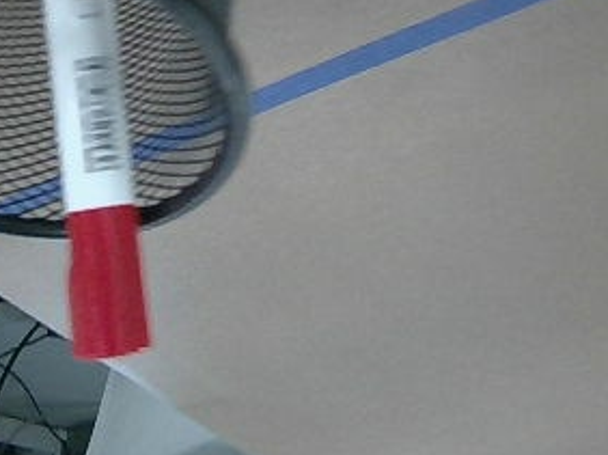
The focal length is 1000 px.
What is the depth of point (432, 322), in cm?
43.5
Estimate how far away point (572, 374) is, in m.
0.458
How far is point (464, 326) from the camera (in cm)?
43.5
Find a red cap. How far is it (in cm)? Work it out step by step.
Position in the image: (106, 302)
Endpoints: (98, 210), (113, 355)
Size in pixels = √((113 - 98)² + (355 - 210)²) = 146 px
Real size ≈ 3.0 cm
Distance = focal length × real size / size in pixels = 1000 × 3.0 / 146 = 20.5 cm
